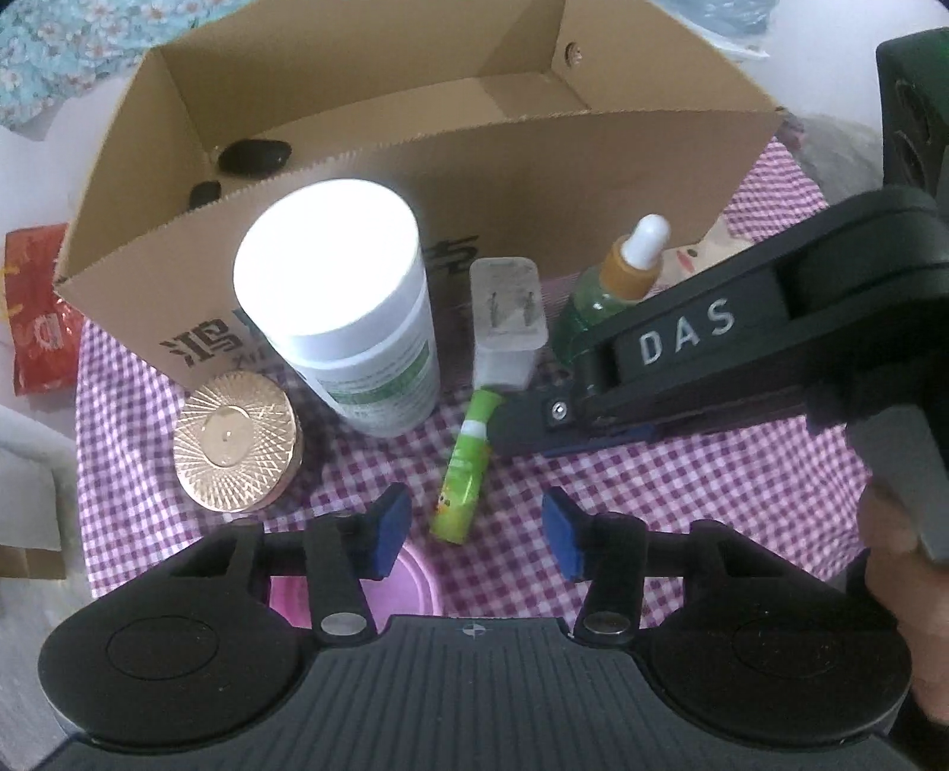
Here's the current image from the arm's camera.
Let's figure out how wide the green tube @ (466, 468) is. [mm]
15mm or so.
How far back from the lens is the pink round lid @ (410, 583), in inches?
It's 6.3in away.
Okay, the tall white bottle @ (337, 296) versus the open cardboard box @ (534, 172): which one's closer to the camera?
The tall white bottle is nearer.
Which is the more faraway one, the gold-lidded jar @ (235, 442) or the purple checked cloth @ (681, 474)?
The farther one is the purple checked cloth.
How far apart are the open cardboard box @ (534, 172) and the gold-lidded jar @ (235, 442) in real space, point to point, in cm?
They're about 14.8cm apart.
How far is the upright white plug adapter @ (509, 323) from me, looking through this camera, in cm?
Somewhere near 15.7cm.
